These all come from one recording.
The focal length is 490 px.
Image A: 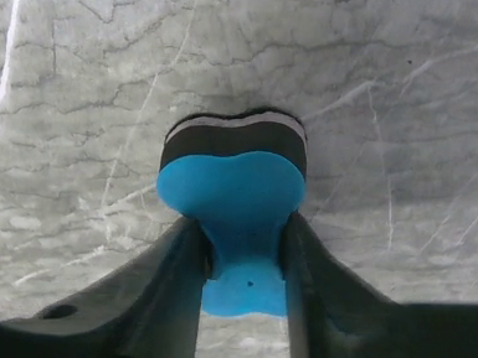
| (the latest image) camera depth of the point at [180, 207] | 12.8 centimeters. |
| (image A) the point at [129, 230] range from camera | 16.5 centimeters. |
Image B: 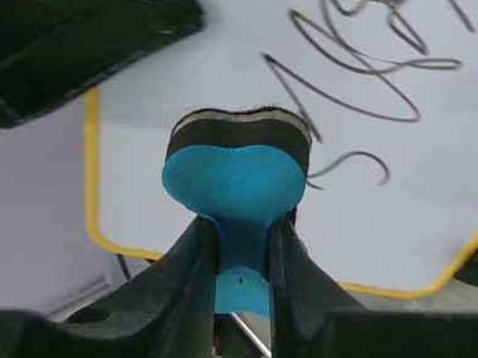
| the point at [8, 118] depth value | 18.9 centimeters. |
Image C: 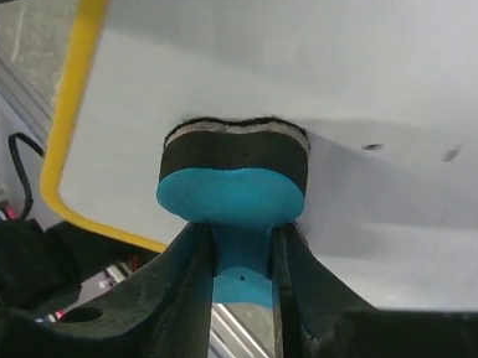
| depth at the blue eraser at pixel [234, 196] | 12.0 centimeters. |
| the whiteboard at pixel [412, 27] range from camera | 10.1 centimeters. |
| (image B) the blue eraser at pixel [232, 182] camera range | 12.0 centimeters. |
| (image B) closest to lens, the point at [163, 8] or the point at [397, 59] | The point at [163, 8]. |
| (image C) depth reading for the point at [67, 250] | 44.4 centimeters. |
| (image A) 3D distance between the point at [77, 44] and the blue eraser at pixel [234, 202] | 5.4 centimeters. |
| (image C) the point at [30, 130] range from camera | 58.3 centimeters. |
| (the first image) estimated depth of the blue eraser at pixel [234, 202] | 12.5 centimeters. |
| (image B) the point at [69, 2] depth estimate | 17.1 centimeters. |
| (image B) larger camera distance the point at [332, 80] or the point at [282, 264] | The point at [332, 80]. |
